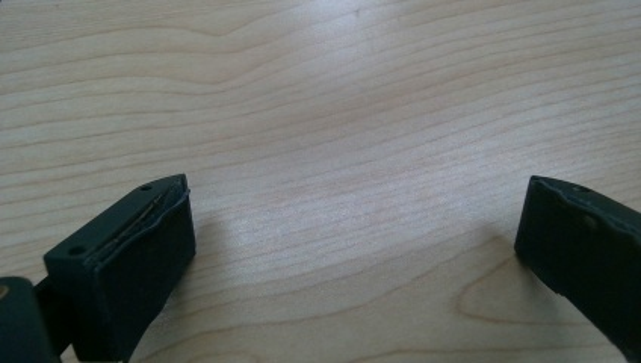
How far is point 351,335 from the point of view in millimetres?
90

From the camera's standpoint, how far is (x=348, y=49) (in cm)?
12.9

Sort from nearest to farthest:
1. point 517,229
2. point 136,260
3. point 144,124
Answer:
point 136,260 → point 517,229 → point 144,124

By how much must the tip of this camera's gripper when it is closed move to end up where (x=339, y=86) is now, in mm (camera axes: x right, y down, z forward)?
(-3, -37, 11)

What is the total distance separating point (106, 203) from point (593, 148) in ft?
0.538

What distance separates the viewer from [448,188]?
10.6 cm

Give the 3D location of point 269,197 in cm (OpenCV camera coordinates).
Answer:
(-1.6, 0.5, 10.6)

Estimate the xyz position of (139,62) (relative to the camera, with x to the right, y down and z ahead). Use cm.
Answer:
(-7.1, -4.7, 12.7)

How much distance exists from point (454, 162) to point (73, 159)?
12.9 centimetres

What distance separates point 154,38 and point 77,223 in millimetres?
78

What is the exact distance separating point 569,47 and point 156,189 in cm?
15.7

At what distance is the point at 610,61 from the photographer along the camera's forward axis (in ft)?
0.414

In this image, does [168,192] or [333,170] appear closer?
[168,192]

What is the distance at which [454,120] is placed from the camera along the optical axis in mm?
116

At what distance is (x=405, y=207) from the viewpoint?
0.341 ft

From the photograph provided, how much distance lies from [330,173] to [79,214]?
3.20 inches

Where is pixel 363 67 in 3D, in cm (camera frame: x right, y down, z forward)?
(1.6, -4.4, 12.6)

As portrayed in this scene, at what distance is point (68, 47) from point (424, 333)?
0.166 m

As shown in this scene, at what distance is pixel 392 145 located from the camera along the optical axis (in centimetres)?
11.3

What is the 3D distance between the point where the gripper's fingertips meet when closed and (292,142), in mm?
25

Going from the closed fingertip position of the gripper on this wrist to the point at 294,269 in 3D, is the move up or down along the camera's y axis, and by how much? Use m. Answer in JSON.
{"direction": "down", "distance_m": 0.024}

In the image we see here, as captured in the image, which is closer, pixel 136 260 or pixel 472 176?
pixel 136 260

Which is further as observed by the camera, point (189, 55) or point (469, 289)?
point (189, 55)

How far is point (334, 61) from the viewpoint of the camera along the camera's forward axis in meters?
0.127

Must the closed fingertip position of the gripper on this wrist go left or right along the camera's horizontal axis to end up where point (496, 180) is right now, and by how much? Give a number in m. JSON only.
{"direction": "right", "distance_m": 0.048}

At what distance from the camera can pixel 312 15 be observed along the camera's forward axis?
0.447 ft

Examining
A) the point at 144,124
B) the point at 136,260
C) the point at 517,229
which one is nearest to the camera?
the point at 136,260
